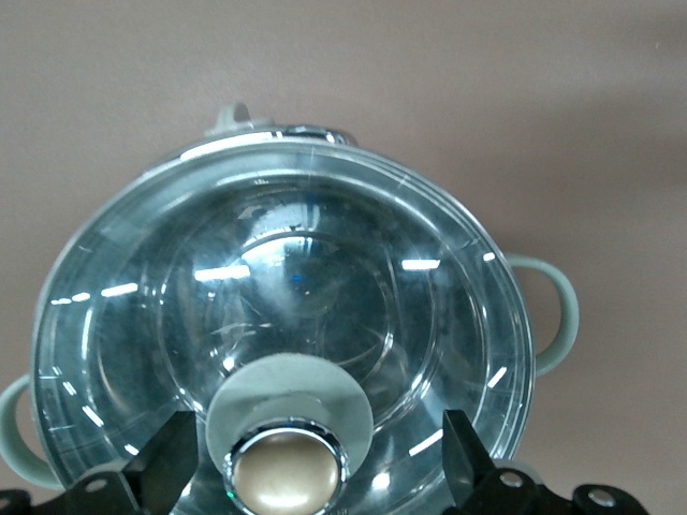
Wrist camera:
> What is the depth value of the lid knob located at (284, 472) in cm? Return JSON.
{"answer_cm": 14.1}
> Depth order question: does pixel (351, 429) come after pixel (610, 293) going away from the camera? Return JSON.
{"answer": false}
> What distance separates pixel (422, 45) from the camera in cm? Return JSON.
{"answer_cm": 29.3}
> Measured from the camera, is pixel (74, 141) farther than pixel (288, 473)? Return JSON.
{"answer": true}
